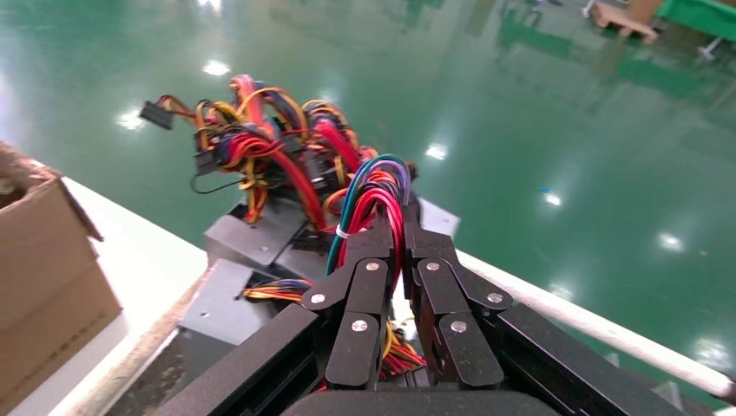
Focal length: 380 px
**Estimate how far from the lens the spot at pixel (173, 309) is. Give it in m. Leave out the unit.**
0.319

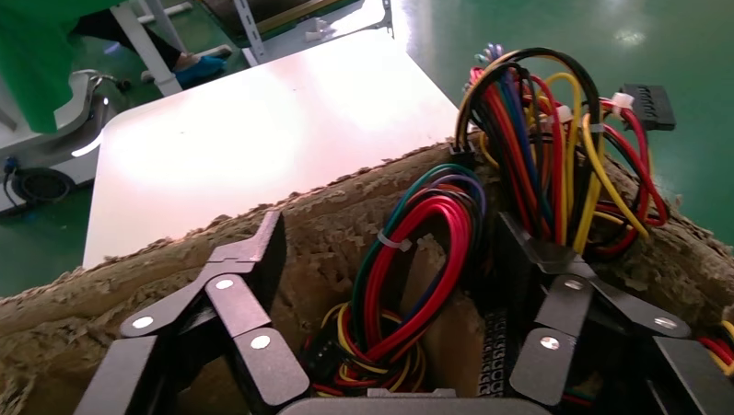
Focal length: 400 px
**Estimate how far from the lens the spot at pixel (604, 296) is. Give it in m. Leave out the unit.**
0.103

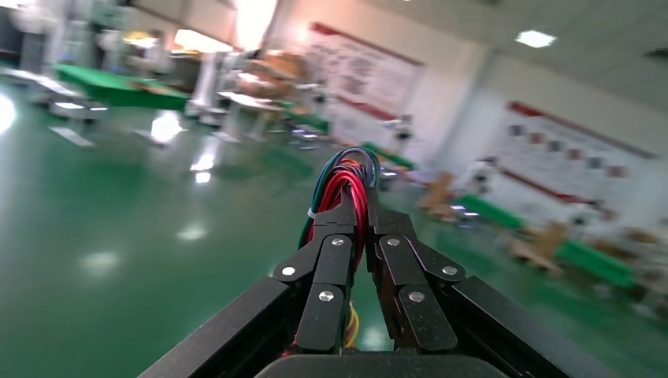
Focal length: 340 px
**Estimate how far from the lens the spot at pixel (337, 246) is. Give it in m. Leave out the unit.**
0.113

